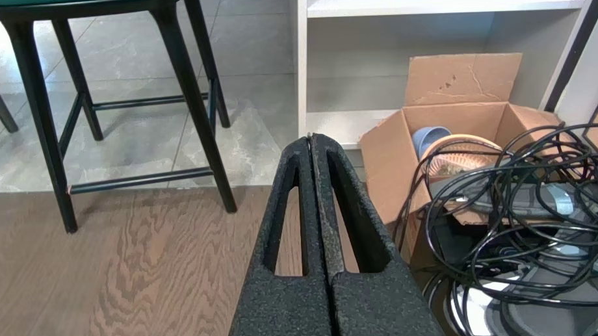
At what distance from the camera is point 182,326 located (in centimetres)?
82.6

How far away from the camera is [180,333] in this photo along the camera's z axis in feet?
2.672

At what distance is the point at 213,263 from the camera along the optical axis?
93.5 centimetres

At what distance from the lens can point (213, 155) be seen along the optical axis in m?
0.948

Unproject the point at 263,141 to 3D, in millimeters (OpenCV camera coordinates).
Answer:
(-110, -81, 1259)

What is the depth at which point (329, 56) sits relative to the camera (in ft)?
4.248

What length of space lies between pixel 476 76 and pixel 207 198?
0.714m

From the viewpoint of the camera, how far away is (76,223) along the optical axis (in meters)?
1.007

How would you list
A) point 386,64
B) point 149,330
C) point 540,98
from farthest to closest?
point 386,64, point 540,98, point 149,330

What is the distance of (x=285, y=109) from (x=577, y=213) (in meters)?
0.930

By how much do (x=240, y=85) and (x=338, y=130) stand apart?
1.835 feet

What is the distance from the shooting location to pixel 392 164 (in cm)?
88.9

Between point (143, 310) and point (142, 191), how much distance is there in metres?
0.363

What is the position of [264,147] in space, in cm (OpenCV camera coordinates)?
(-10.6, -6.0, 123.8)

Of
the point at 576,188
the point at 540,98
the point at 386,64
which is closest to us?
the point at 576,188

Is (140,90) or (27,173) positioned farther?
(140,90)

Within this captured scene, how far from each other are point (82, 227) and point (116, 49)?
102.3 centimetres

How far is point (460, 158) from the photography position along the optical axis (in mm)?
965

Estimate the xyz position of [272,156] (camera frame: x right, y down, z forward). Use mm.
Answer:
(-81, -32, 1208)

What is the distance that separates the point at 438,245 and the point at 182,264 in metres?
0.564

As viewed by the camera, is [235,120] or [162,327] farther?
[235,120]

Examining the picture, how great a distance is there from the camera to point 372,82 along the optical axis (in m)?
1.296
